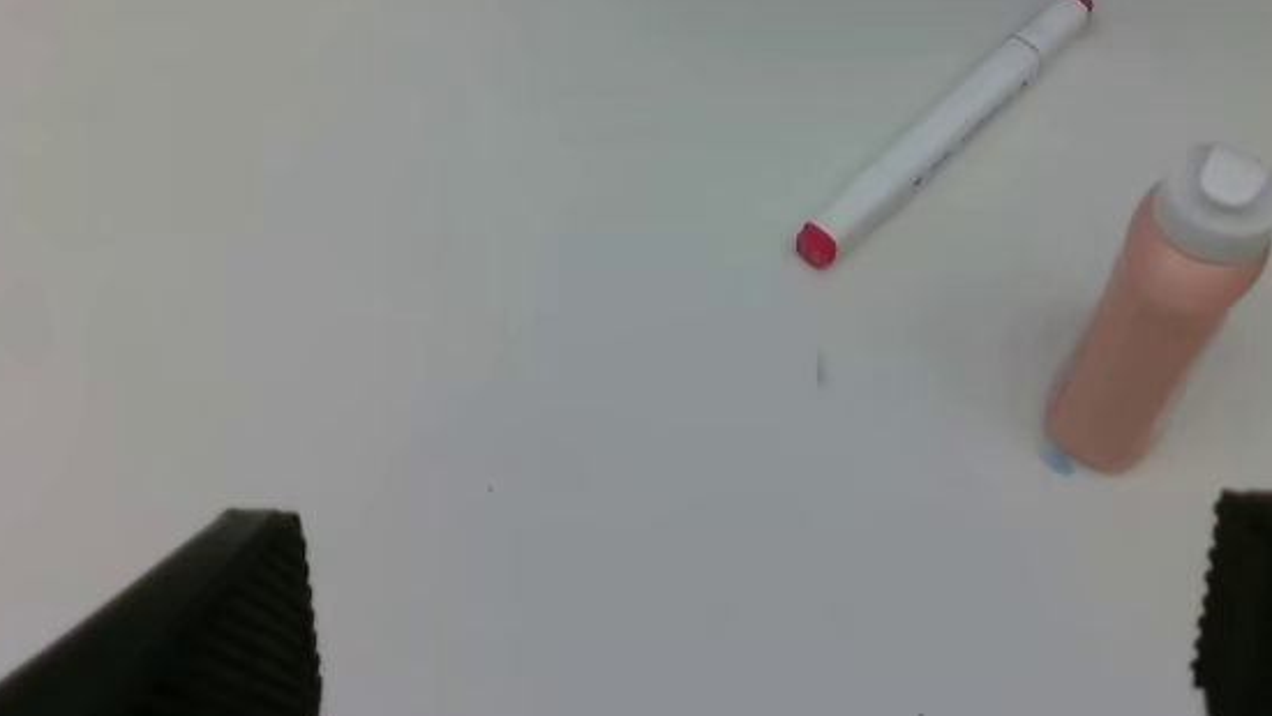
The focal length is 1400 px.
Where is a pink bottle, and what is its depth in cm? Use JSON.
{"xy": [1196, 252], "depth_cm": 32.6}
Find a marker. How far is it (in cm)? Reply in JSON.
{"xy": [924, 148], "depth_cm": 45.5}
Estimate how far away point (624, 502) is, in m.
0.397
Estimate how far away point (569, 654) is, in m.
0.376
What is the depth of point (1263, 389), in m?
0.432
